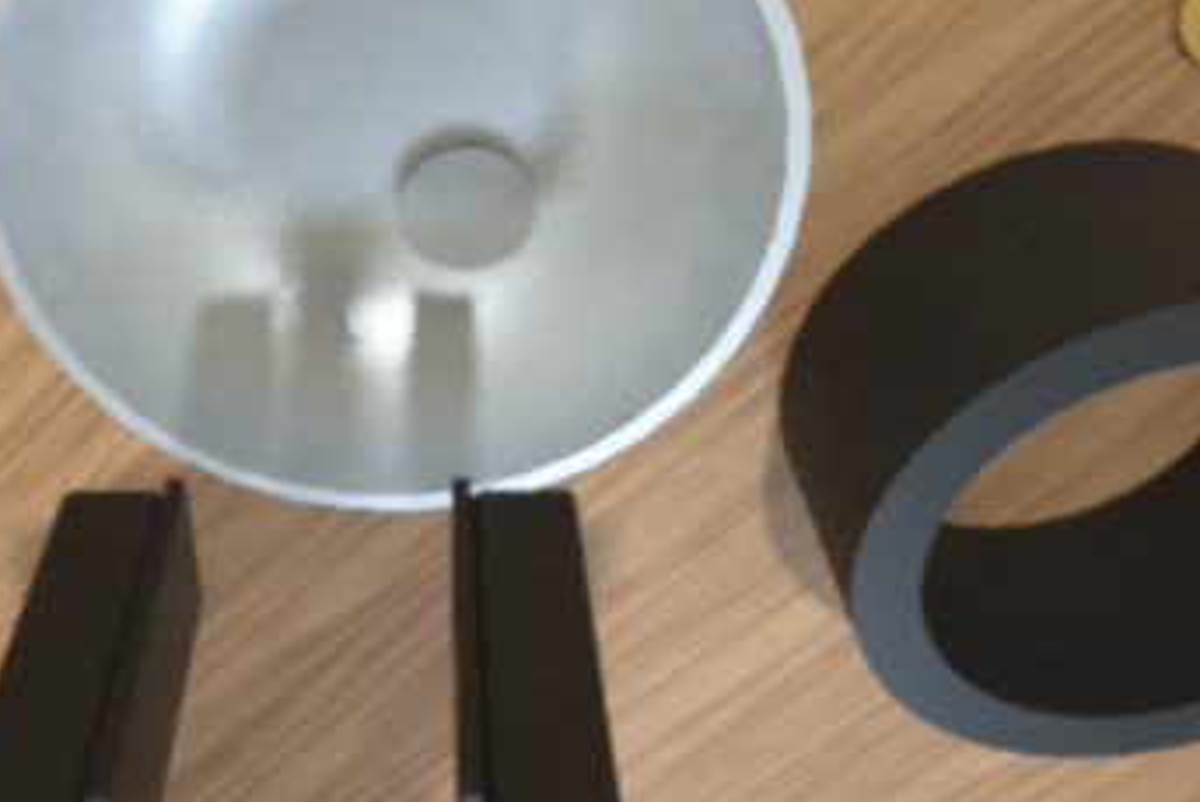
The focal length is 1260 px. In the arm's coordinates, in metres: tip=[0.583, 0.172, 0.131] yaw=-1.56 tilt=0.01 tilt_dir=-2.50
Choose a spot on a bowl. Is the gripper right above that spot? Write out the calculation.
Bowl: pixel (348, 43)
Going straight down, the gripper lands at: (363, 86)
Gap right in the picture ≈ -0.002 m
Gap up in the picture ≈ 0.008 m
Picture right, in the arm's axes = (cos(yaw), sin(yaw)) = (cos(-1.56), sin(-1.56)) = (0.011, -1.000)
Picture up, in the arm's axes = (-sin(yaw), cos(yaw)) = (1.000, 0.011)
Move = gap right × picture right + gap up × picture up = -0.002 × (0.011, -1.000) + 0.008 × (1.000, 0.011) = (0.008, 0.002) m
Target = tip + move = (0.583, 0.172) + (0.008, 0.002) = (0.591, 0.174) m
Distance to move = √(0.008² + 0.002²) = 0.008 m
Lined up (within 0.02 m)? 0.008 < 0.02, so yes
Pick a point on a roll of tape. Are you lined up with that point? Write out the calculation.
Roll of tape: pixel (1187, 551)
Going straight down, the gripper lands at: (363, 86)
Gap right in the picture ≈ 0.152 m
Gap up in the picture ≈ -0.088 m
Picture right, in the arm's axes = (cos(yaw), sin(yaw)) = (cos(-1.56), sin(-1.56)) = (0.011, -1.000)
Picture up, in the arm's axes = (-sin(yaw), cos(yaw)) = (1.000, 0.011)
Move = gap right × picture right + gap up × picture up = 0.152 × (0.011, -1.000) + (-0.088) × (1.000, 0.011) = (-0.086, -0.153) m
Target = tip + move = (0.583, 0.172) + (-0.086, -0.153) = (0.497, 0.019) m
Distance to move = √((-0.086)² + (-0.153)²) = 0.176 m
Lined up (within 0.02 m)? 0.176 ≥ 0.02, so no
